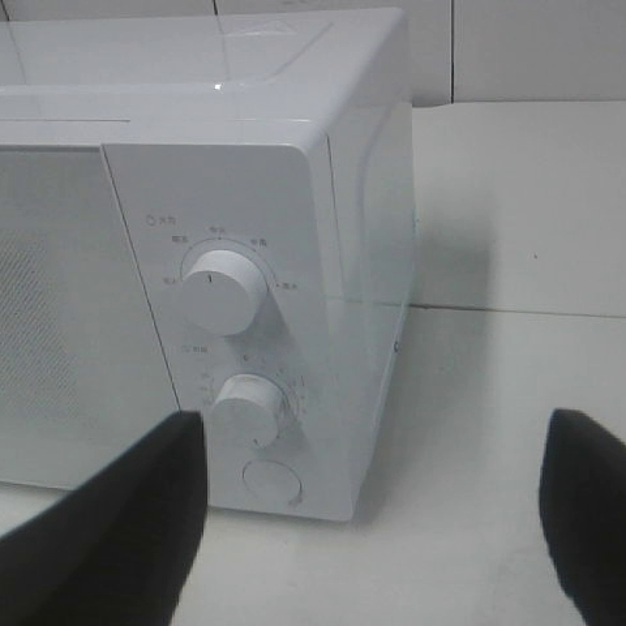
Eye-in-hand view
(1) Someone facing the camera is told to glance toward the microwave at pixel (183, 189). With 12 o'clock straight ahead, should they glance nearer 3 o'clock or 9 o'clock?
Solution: 3 o'clock
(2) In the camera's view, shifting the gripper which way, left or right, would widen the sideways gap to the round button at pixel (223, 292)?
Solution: right
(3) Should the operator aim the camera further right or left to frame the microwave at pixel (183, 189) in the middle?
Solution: left
